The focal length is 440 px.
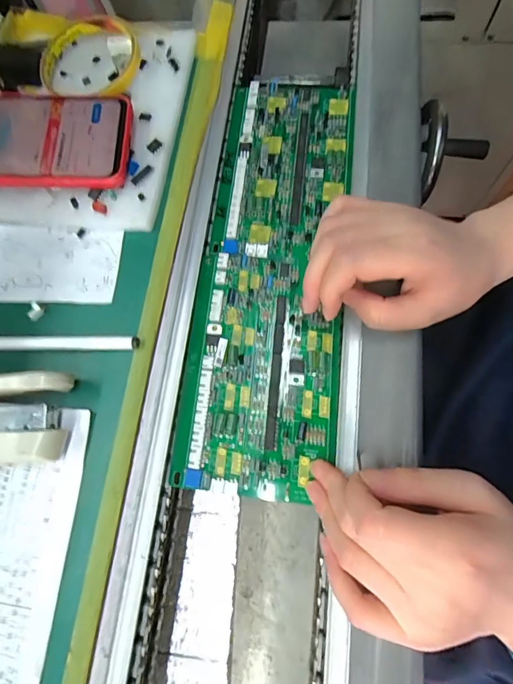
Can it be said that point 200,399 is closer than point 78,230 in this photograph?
Yes

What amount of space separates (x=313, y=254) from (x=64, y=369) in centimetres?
17.8

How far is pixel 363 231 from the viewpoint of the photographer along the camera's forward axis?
243 mm

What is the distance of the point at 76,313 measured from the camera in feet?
0.983

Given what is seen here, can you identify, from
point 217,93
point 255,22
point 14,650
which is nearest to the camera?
point 14,650

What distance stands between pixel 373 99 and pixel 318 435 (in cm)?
25.5

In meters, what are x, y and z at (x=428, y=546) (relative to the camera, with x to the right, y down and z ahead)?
(0.073, 0.086, 0.202)

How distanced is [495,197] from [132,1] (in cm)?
80.3

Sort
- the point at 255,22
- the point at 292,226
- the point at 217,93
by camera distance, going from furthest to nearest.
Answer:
1. the point at 255,22
2. the point at 217,93
3. the point at 292,226

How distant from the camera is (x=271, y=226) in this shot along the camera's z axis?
0.316 metres

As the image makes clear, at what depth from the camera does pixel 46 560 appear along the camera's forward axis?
25.6cm

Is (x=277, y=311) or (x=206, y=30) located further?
(x=206, y=30)

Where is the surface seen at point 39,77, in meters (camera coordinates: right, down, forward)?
(-0.177, -0.216, 0.334)

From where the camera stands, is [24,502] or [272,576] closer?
[24,502]

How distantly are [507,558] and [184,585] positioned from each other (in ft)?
0.769

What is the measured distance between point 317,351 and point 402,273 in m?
0.079

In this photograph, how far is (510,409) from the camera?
396mm

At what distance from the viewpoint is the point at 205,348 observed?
295mm

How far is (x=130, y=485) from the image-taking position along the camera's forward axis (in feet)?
0.870

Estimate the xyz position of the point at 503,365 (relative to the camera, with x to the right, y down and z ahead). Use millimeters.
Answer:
(211, 19, 395)

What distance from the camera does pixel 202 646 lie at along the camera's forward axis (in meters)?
0.339

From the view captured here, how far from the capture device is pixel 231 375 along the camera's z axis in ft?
0.952

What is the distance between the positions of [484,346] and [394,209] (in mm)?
201
